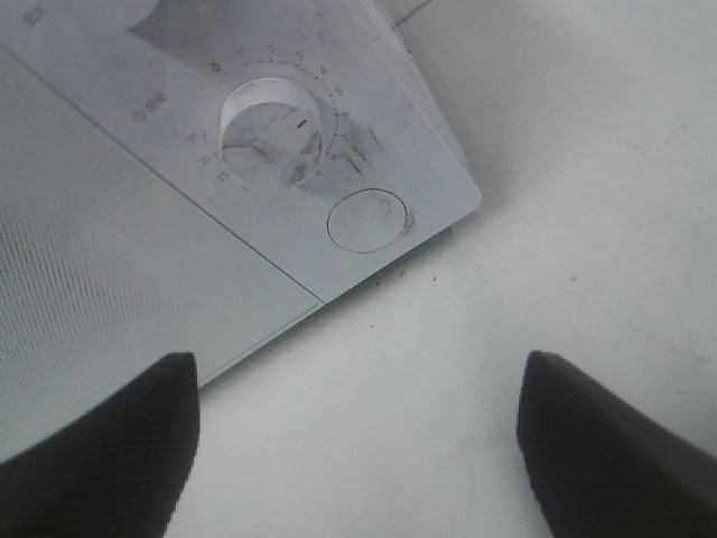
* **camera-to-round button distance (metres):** 0.247
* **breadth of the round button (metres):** 0.036
